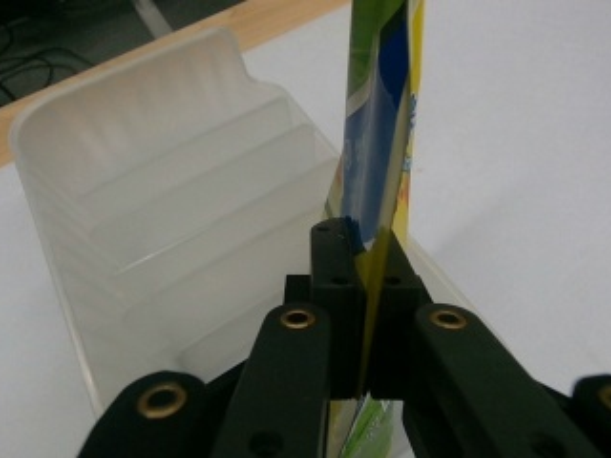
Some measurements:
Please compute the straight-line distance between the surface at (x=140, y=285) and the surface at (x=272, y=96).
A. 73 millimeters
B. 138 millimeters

B

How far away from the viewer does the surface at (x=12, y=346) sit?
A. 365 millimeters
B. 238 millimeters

B

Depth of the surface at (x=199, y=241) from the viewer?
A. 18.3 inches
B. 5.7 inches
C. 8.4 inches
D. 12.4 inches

C

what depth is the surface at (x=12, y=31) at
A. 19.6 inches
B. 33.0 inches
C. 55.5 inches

C

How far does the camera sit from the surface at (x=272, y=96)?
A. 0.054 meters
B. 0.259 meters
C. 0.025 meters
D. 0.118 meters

B

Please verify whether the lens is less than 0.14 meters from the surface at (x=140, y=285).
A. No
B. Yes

A

